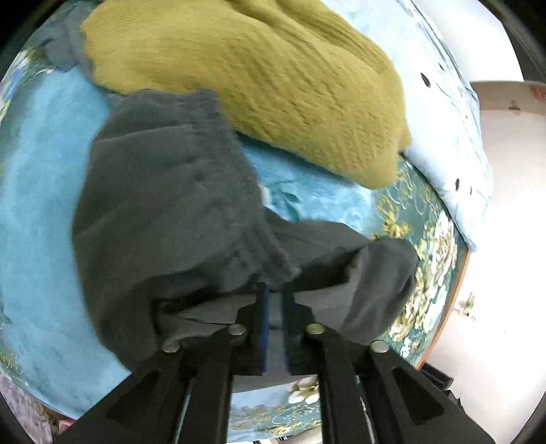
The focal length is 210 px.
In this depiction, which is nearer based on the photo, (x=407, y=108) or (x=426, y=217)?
(x=407, y=108)

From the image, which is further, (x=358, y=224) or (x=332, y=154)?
(x=358, y=224)

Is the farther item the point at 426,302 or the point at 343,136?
the point at 426,302

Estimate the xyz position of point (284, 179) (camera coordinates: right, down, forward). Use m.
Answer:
(0.018, -0.076, 0.288)

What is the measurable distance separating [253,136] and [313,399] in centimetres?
58.1

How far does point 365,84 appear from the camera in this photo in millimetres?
190

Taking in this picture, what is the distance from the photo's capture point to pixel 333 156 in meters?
0.259

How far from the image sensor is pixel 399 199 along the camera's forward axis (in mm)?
408

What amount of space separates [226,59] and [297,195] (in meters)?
0.207

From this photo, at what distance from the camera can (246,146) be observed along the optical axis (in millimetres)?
257

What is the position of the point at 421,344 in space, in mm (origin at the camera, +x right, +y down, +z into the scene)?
(676, 499, 670)

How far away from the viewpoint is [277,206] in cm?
29.1

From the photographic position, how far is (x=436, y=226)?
0.524 meters

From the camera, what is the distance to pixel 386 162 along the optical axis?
27.3 centimetres

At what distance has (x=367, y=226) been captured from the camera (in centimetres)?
37.3

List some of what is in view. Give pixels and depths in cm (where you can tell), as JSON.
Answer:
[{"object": "white wall", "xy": [505, 204]}, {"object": "mustard knit sweater", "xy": [265, 75], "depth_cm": 17.7}, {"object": "teal floral blanket", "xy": [41, 191]}]

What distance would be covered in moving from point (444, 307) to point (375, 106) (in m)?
1.033

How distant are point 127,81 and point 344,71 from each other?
0.826 feet
